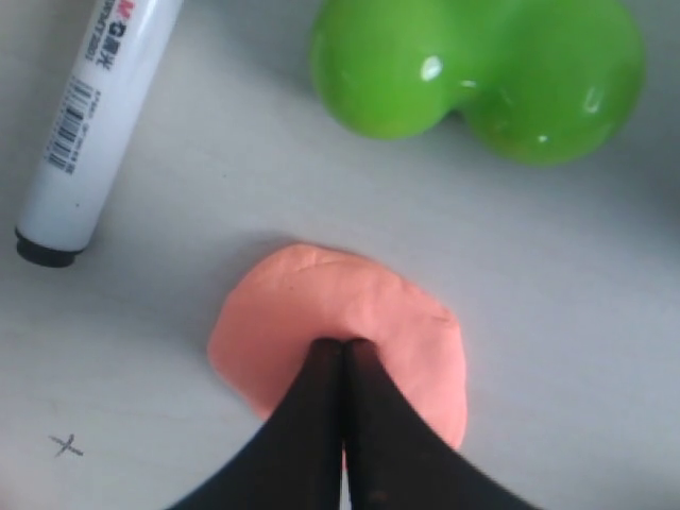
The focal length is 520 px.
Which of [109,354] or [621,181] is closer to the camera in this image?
[621,181]

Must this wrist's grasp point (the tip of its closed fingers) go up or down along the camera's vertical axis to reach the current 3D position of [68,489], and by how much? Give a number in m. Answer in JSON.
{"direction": "down", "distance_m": 0.048}

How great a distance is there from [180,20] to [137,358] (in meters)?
0.09

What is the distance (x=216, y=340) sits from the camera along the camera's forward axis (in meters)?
0.14

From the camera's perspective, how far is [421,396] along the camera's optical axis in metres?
0.13

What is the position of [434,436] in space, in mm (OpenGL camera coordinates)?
(14, -31, -80)

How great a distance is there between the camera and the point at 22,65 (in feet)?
0.42

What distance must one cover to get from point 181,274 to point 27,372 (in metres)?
0.06

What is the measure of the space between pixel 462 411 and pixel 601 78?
0.284ft

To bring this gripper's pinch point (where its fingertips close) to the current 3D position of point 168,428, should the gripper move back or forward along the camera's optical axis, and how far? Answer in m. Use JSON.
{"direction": "forward", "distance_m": 0.039}

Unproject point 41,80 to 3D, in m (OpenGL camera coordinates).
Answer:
(-0.073, 0.038, -0.130)

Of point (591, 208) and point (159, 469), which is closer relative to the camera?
point (591, 208)

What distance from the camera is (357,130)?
0.11 metres

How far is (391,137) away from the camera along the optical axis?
111mm

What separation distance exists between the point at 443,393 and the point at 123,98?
0.345ft

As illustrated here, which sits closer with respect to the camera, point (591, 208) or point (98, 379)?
point (591, 208)

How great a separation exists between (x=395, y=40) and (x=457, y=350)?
0.256 ft

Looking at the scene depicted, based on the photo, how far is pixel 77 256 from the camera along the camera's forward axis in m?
0.14

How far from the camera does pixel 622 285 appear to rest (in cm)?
13.3

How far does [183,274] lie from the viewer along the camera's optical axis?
0.14m

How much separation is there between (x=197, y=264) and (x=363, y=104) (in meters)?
0.07

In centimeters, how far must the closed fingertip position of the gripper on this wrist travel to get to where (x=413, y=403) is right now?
2.2

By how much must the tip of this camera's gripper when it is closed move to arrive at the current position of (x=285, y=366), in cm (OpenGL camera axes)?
(-1.5, 0.0, -1.3)

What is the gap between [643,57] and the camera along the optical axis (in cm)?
10.3

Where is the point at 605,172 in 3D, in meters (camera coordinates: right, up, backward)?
(0.063, 0.015, -0.124)
